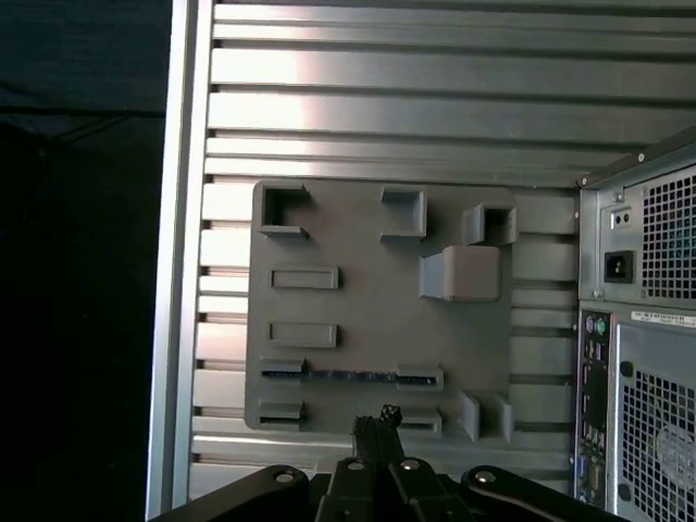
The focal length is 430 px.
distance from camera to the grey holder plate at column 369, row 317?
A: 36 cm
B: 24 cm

A

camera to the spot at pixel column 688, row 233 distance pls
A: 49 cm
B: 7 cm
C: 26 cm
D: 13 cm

C

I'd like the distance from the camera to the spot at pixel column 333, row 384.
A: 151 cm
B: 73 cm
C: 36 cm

C

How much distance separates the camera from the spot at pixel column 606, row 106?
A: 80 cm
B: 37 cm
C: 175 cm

B

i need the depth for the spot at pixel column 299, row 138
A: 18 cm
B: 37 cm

B

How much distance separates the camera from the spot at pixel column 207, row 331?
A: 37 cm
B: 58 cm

A

